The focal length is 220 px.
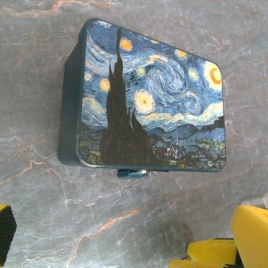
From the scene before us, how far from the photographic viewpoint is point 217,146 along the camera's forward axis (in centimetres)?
24.7

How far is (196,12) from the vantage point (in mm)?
385

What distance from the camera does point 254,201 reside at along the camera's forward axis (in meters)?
0.218

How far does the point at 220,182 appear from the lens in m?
0.353

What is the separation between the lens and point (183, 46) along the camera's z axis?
1.162 ft

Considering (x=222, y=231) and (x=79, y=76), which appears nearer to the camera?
(x=79, y=76)

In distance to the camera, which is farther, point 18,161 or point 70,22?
point 70,22

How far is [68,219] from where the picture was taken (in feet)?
0.729

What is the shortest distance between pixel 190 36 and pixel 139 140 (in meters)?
0.257

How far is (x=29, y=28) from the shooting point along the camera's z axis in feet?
0.752

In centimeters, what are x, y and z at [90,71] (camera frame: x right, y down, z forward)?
(-3.6, -5.1, 17.7)

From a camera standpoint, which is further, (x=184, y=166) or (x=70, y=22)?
(x=70, y=22)

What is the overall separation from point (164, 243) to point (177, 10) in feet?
1.153

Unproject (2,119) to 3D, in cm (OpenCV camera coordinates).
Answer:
(-12.7, -1.4, 20.3)

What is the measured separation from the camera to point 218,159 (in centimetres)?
24.5

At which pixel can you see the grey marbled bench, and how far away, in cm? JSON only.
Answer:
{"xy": [11, 83], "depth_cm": 21.2}

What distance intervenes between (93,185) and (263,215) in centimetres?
18.6

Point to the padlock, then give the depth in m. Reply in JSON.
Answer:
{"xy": [134, 174], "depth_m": 0.236}

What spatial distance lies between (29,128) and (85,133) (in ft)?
0.271
